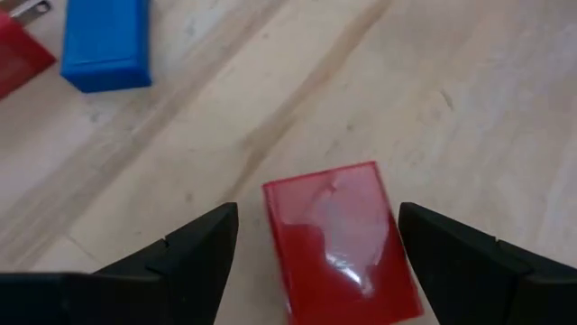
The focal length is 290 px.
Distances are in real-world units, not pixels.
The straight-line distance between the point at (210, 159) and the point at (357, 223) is 75 mm.
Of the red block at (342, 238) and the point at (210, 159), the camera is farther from the point at (210, 159).
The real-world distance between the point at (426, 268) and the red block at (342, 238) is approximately 28 mm.
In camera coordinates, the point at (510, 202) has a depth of 143 mm.
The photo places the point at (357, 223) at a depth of 105 mm.
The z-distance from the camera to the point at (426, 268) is 87 mm.
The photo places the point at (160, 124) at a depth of 144 mm.
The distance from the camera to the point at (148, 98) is 148 mm.
